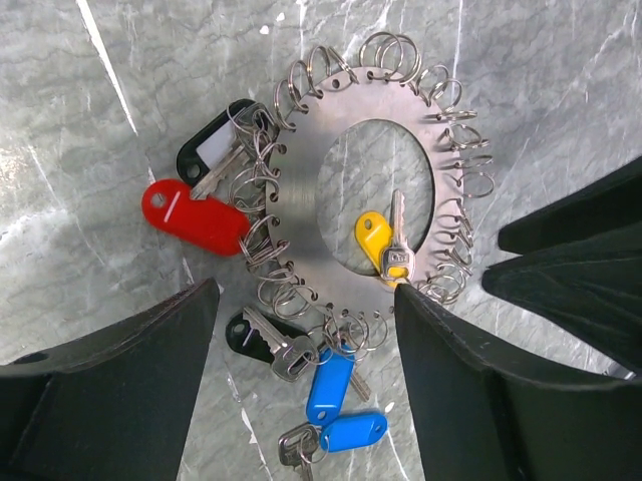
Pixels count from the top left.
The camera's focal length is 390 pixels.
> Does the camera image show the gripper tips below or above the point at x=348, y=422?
above
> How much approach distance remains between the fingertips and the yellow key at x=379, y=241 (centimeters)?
about 6.2 centimeters
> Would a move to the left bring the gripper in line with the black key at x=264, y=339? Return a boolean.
true
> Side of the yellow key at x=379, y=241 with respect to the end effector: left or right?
right
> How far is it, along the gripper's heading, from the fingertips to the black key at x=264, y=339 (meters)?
about 0.006 meters
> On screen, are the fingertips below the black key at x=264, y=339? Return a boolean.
false
